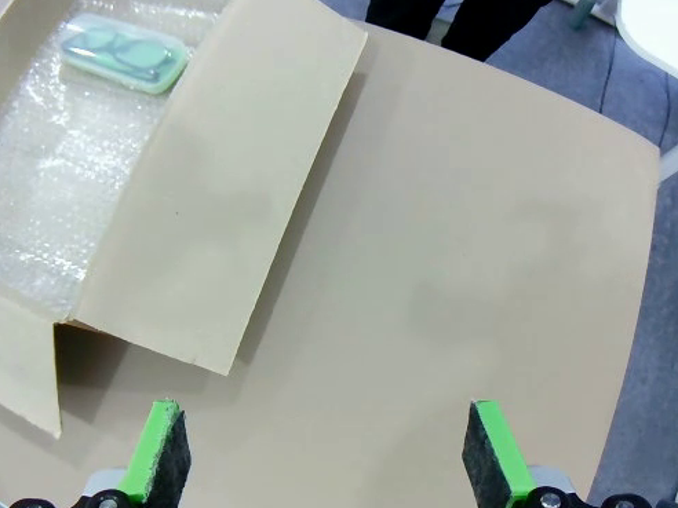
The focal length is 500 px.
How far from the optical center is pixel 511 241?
0.44 m

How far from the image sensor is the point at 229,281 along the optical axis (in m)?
0.38

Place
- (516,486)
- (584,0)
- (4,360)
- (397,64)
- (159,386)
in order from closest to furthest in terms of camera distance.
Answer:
1. (516,486)
2. (4,360)
3. (159,386)
4. (397,64)
5. (584,0)

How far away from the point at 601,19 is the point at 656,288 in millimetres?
1060

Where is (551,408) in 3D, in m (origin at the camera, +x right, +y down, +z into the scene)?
(0.190, 0.136, 0.402)

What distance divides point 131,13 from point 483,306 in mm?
481

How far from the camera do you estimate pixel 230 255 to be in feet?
1.25

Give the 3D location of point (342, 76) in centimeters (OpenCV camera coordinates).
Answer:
(0.2, -16.2, 43.6)

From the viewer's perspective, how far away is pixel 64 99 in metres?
0.46

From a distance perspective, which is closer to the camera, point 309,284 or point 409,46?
point 309,284

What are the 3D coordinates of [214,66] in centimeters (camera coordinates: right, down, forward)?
(-10.1, -15.2, 37.7)

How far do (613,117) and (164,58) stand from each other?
1.54 m

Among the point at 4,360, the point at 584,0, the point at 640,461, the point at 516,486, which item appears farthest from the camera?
the point at 584,0

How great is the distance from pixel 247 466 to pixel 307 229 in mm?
212

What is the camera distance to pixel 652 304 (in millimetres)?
1317

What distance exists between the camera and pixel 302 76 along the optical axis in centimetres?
41.5

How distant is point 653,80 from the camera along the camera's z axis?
5.049 feet

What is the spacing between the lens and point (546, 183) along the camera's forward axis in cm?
45.6

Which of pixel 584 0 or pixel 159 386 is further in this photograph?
pixel 584 0

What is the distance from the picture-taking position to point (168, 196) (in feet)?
1.17

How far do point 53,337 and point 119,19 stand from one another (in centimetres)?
36.1

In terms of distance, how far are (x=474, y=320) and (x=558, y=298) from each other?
86 millimetres

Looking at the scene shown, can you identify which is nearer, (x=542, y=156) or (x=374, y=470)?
(x=374, y=470)
